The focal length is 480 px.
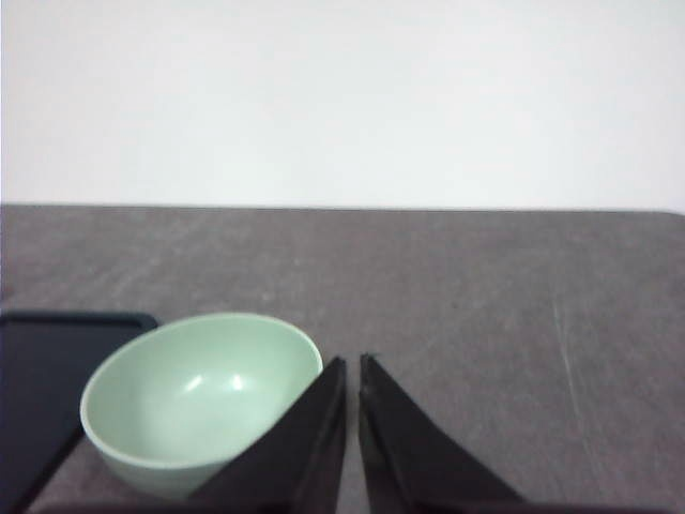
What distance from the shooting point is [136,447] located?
0.299m

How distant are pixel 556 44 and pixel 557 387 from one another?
47.2cm

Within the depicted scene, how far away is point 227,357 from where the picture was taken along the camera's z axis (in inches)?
14.19

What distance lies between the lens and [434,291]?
497mm

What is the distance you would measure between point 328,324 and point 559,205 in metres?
0.453

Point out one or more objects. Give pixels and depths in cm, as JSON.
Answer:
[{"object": "bowl", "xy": [197, 398], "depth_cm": 34.8}]

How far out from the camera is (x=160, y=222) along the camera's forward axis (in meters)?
0.688

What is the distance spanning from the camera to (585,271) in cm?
53.8

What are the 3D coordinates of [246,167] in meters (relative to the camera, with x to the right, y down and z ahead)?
(-0.157, -0.132, 0.723)

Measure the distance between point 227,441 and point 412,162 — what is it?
0.494 metres

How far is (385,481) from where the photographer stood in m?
0.082

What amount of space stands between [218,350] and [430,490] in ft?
1.024

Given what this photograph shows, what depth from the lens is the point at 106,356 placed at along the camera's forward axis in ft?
1.301

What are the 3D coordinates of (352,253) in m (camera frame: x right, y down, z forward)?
(0.001, -0.003, 0.589)

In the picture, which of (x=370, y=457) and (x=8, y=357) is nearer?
(x=370, y=457)

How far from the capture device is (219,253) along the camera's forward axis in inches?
23.25

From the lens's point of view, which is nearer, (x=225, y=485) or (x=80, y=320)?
(x=225, y=485)

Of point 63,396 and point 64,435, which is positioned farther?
point 63,396
